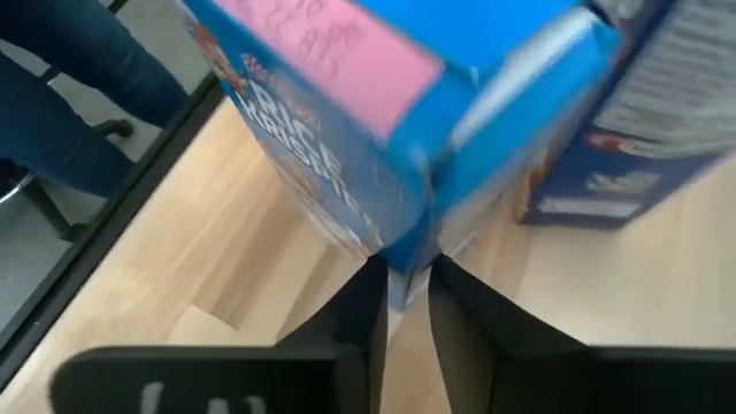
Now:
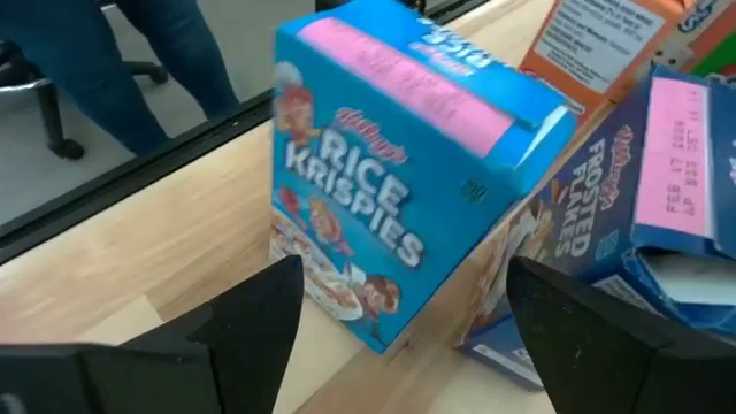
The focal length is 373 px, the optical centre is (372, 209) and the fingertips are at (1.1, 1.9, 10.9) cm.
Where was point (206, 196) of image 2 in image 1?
[206, 188]
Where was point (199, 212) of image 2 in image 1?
[206, 205]
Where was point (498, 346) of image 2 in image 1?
[567, 190]
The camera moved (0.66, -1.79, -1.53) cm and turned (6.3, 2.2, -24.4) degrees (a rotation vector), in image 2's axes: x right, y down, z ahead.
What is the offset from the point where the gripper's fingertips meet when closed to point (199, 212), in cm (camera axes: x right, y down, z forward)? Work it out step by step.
Match in image 1: (206, 205)
Lens distortion: small
With the camera's turn undone = (206, 205) rotated by (-6.3, -2.2, 24.4) degrees = (198, 173)
Disparity in y = 173 - 212 = -39 px
Pixels from centre = 173 - 209 = -36 px
Depth = (focal length * move down - pixels from centre * move ahead) / disparity = (373 * (-1.79) - (-36) * (-1.53)) / (-39) = (-667.67 - 55.08) / (-39) = -722.75 / (-39) = 18.5 cm
Right of the camera = (x - centre x) * depth / focal length = (199 - 372) * 18.5 / 373 = -8.6 cm
Down from the camera = (y - centre y) * depth / focal length = (212 - 209) * 18.5 / 373 = 0.1 cm
Offset = (right, down, depth) - fingertips = (-8.6, 0.1, 18.5) - (1.1, 1.9, 10.9) = (-9.7, -1.8, 7.6) cm
Would closing now pinch that exact spot? no
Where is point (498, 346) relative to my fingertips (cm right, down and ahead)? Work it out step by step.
Match in image 1: (567, 190)
Lens distortion: small
With the camera's turn undone = (567, 190) rotated by (-6.3, -2.2, 24.4) degrees = (534, 309)
Disparity in y = 309 - 346 = -37 px
Pixels from centre = 309 - 209 = 100 px
Depth = (focal length * move down - pixels from centre * move ahead) / disparity = (373 * (-1.79) - 100 * (-1.53)) / (-37) = (-667.67 - (-153)) / (-37) = -514.67 / (-37) = 13.9 cm
Right of the camera = (x - centre x) * depth / focal length = (498 - 372) * 13.9 / 373 = 4.7 cm
Down from the camera = (y - centre y) * depth / focal length = (346 - 209) * 13.9 / 373 = 5.1 cm
Offset = (right, down, depth) - fingertips = (4.7, 5.1, 13.9) - (1.1, 1.9, 10.9) = (3.6, 3.2, 3.0) cm
Would closing now pinch that exact spot? no
